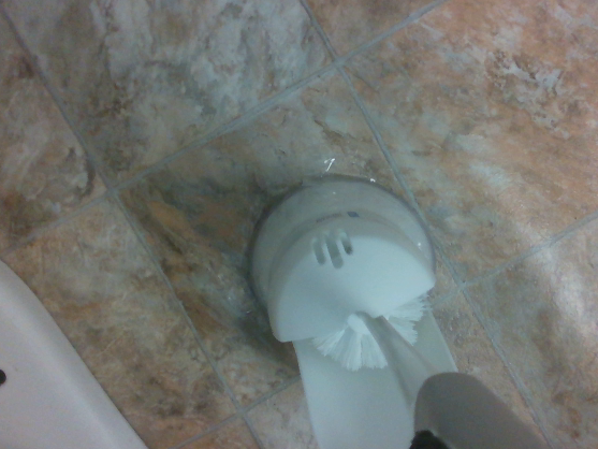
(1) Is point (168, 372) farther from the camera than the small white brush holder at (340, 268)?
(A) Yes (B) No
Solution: A
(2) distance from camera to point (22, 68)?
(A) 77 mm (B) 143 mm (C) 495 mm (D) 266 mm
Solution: C
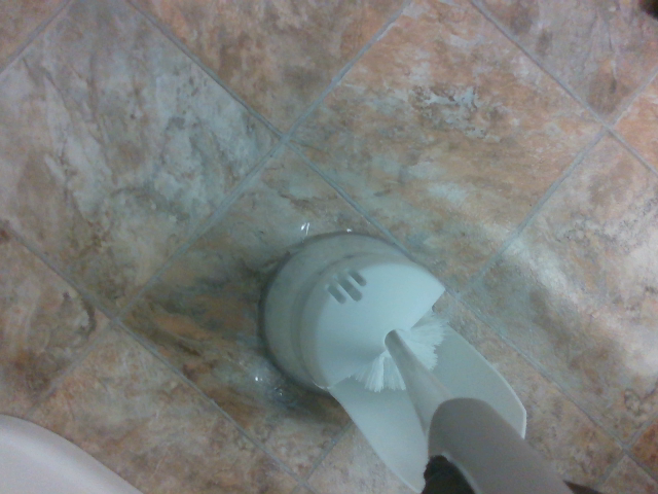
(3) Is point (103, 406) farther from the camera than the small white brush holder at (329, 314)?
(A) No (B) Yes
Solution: B
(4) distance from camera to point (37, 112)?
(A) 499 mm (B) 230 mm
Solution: A
